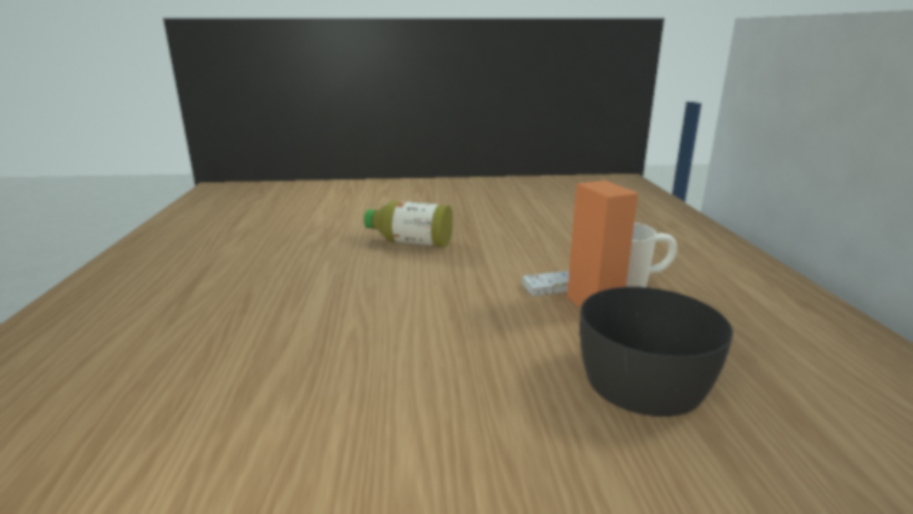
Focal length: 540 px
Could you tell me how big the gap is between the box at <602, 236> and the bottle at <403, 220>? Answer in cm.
21.3
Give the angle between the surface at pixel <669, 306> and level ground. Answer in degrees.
86
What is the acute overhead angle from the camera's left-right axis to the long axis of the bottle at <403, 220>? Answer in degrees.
17
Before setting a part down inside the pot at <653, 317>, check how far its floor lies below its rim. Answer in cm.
6.4
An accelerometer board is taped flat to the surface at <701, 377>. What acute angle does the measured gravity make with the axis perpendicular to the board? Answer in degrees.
83
